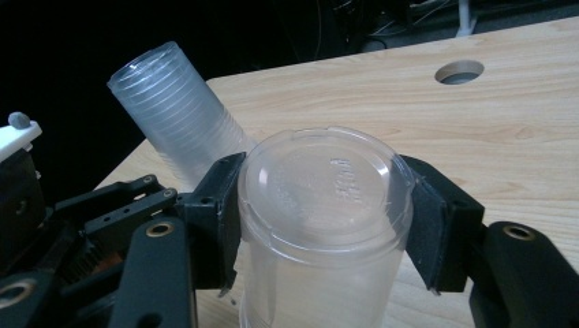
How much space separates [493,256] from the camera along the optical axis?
0.063 m

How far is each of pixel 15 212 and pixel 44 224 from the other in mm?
19

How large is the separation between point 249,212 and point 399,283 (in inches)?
6.84

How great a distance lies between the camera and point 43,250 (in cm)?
13.7

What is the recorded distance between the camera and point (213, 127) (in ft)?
0.646

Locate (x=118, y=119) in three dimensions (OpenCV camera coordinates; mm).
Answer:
(-681, -176, 1178)

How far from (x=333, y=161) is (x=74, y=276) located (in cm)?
14.0

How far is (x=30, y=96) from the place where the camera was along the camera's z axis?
3.152ft

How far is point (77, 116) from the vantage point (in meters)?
1.069

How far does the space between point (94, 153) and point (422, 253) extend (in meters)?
1.317

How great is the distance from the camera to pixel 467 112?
293mm

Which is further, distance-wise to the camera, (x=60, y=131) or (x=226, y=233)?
(x=60, y=131)

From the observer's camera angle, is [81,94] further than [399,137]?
Yes

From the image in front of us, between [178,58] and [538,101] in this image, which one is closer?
[178,58]

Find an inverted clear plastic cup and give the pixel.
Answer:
(325, 226)

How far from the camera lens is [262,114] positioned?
1.548ft

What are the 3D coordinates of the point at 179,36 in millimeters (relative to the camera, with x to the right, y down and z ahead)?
(-493, -575, 1333)

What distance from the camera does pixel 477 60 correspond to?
343 mm
